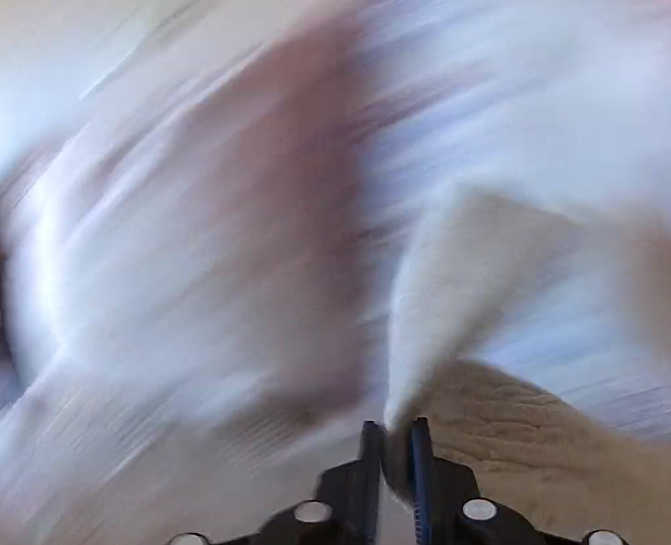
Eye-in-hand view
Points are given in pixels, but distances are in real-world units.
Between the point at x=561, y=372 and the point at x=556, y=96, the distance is 176 millimeters.
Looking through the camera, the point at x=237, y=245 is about 324 millimeters away.
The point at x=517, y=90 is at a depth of 235 millimeters.
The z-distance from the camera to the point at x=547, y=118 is 225 millimeters.
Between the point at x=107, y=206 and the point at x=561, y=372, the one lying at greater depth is the point at x=107, y=206.
